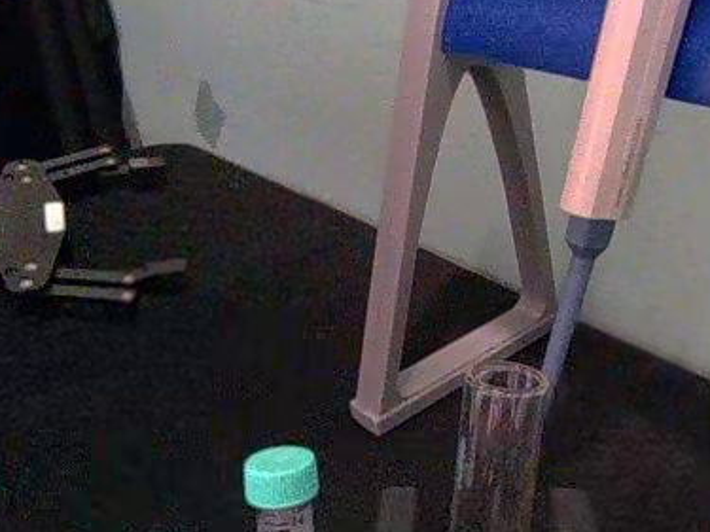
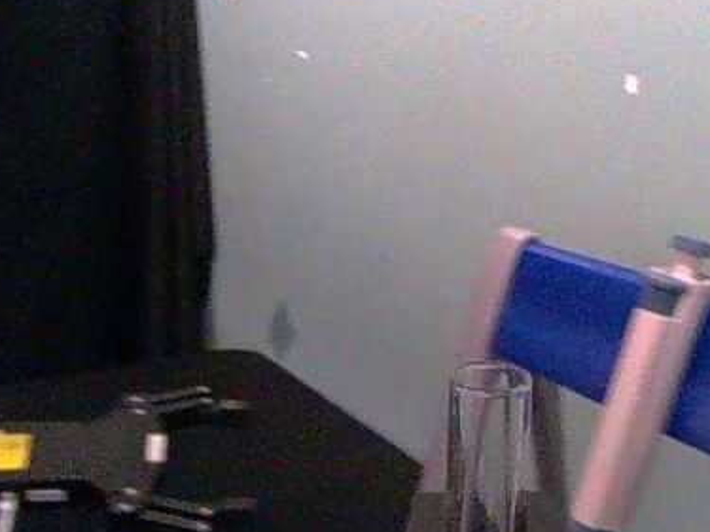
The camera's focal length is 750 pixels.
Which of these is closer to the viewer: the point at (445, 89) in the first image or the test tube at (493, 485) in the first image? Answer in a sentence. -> Of the point at (445, 89) in the first image and the test tube at (493, 485) in the first image, the shallower in depth is the test tube at (493, 485) in the first image.
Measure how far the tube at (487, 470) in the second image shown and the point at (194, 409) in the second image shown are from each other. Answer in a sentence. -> The 3D distance between the tube at (487, 470) in the second image shown and the point at (194, 409) in the second image shown comes to 36.9 centimetres.
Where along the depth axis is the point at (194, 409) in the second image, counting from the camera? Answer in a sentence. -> The distance from the camera to the point at (194, 409) in the second image comes out to 48.3 centimetres.
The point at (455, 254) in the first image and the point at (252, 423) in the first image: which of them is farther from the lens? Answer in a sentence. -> Between the point at (252, 423) in the first image and the point at (455, 254) in the first image, the one that lies farther from the camera is the point at (455, 254) in the first image.
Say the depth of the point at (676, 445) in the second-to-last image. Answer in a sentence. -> The point at (676, 445) in the second-to-last image is at a depth of 38.6 centimetres.
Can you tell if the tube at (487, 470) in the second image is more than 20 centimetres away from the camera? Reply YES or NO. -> NO.
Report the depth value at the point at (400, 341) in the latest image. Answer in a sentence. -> The camera sees the point at (400, 341) in the latest image at a depth of 72.8 centimetres.
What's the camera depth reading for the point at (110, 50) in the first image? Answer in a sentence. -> The point at (110, 50) in the first image has a depth from the camera of 96.5 centimetres.
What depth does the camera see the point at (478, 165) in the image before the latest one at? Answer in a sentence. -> Measured from the camera, the point at (478, 165) in the image before the latest one is 54.1 centimetres away.
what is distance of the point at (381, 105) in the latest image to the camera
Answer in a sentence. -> The point at (381, 105) in the latest image appears at a camera distance of 70.9 centimetres.
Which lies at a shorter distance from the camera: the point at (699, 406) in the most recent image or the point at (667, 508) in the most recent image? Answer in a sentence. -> Looking at the point at (699, 406) in the most recent image and the point at (667, 508) in the most recent image, the camera sits closer to the point at (699, 406) in the most recent image.
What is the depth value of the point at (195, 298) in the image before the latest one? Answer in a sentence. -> The distance between the lens and the point at (195, 298) in the image before the latest one is 57.7 centimetres.
